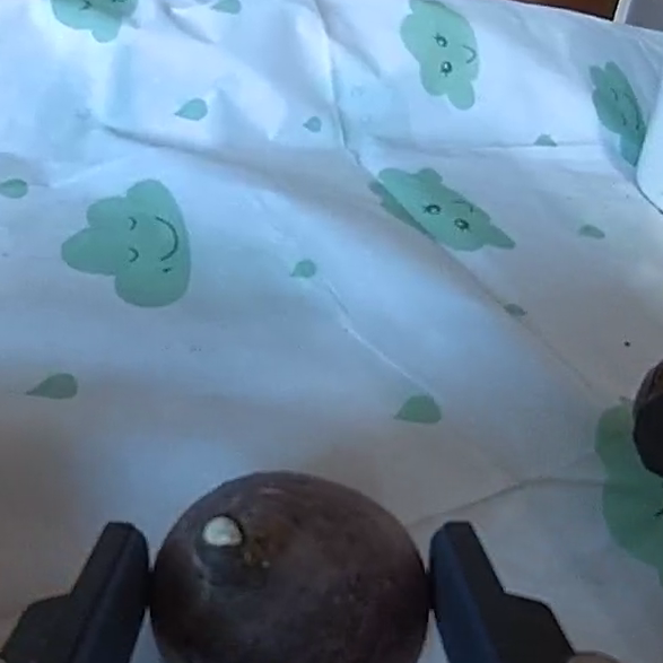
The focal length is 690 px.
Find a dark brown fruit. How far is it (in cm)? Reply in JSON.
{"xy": [285, 589], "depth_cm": 10.1}
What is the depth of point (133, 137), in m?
0.276
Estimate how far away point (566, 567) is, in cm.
15.7
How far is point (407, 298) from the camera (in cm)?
21.7
